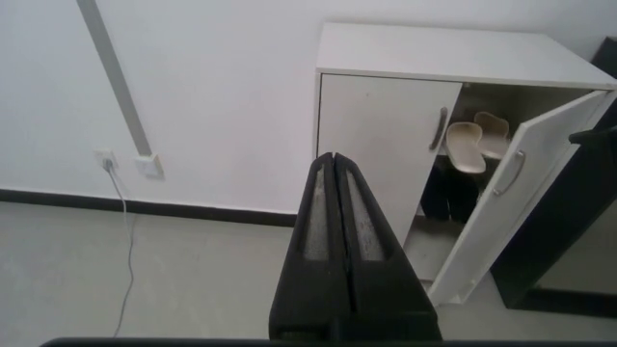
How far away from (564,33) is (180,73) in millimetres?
952

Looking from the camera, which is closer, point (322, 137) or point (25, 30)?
point (322, 137)

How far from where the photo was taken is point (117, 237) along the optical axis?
1199 mm

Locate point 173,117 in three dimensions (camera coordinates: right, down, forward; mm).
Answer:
(-408, -183, 955)

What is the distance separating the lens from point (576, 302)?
0.998 m

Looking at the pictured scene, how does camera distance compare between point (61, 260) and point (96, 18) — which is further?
point (61, 260)

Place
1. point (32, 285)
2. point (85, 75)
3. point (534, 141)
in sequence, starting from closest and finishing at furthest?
point (534, 141) → point (85, 75) → point (32, 285)

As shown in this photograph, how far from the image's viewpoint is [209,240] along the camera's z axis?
1.193 metres

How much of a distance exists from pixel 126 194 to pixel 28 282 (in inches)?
16.26

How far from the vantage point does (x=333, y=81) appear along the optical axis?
0.545 meters

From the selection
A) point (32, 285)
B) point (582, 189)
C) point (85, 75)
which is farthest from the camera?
point (32, 285)

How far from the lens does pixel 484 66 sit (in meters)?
0.564

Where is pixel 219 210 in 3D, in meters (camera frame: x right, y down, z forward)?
(-0.339, 0.127, 1.214)

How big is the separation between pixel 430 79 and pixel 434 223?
2.263ft

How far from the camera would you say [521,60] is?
1.944ft

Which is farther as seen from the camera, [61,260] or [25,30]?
[61,260]

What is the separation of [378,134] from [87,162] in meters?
1.042

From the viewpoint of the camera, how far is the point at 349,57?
56.6 cm

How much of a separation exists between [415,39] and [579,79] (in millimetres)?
297

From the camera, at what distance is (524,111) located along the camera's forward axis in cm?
76.2

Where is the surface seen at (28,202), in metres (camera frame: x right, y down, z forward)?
(-1.143, 0.104, 1.287)

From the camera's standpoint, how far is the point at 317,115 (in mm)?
583

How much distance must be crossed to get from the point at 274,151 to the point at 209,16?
420 millimetres
